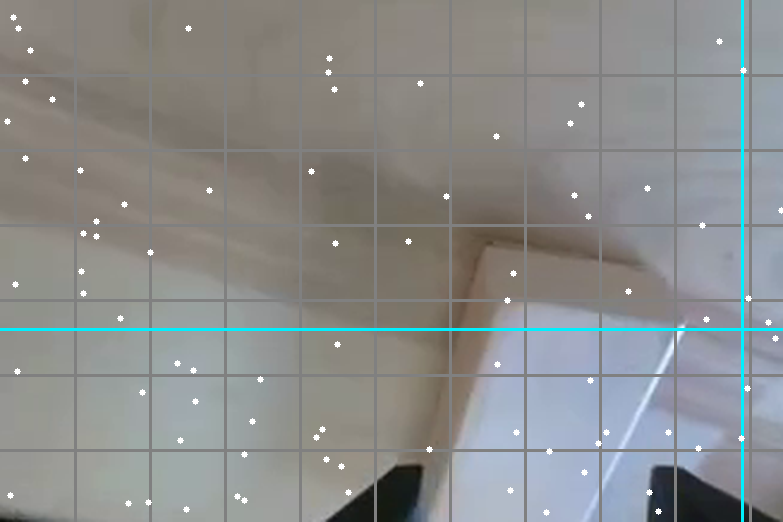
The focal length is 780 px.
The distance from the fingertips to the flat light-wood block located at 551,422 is 2 centimetres.
